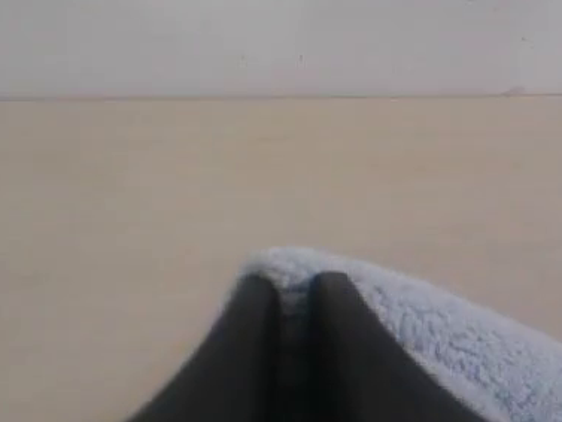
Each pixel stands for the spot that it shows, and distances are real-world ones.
Estimate the distance that separates the spot at (x=84, y=167) and the spot at (x=509, y=134).
15.2 inches
State how much farther from the camera the spot at (x=84, y=167) is than the spot at (x=228, y=391).
20.6 inches
From where this photo was taken, how far away is the spot at (x=199, y=85)?
25.7 inches
What depth does the camera see the spot at (x=154, y=155) at?
24.5 inches
Measured from the camera, is the spot at (x=125, y=236) farther than the spot at (x=367, y=127)?
no
